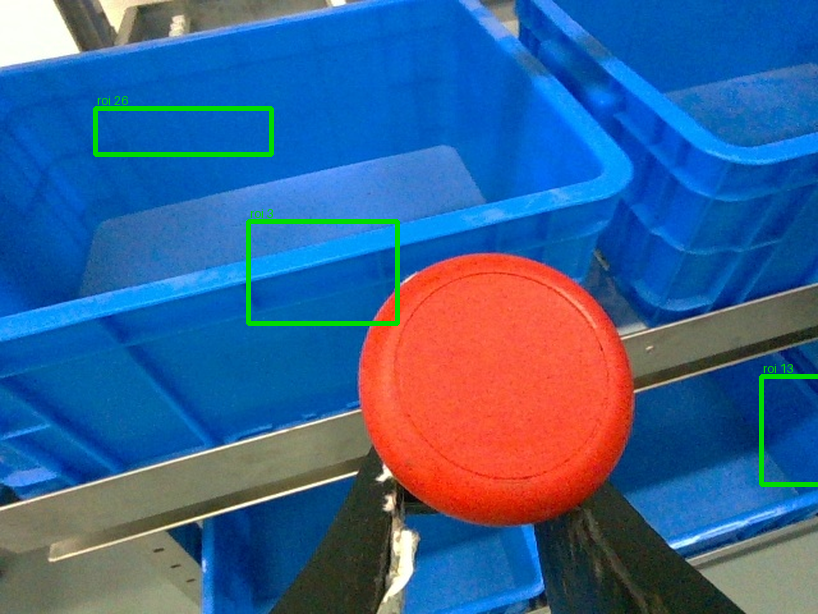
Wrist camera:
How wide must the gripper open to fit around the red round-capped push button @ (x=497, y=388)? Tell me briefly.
About 3.5 cm.
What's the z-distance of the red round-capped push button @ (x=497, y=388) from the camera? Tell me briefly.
It's about 6.4 cm away.
